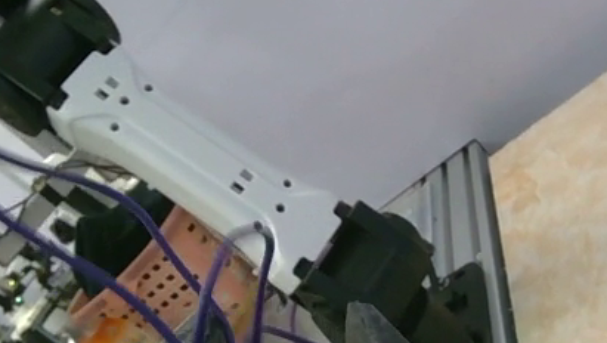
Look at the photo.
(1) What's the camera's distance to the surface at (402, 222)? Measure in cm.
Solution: approx. 43.1 cm
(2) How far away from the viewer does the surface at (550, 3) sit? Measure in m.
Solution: approx. 0.626 m
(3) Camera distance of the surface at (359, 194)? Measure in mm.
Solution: approx. 773 mm
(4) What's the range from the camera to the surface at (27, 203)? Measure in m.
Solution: approx. 0.781 m
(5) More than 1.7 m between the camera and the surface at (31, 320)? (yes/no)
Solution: yes
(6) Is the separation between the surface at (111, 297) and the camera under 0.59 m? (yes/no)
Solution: no
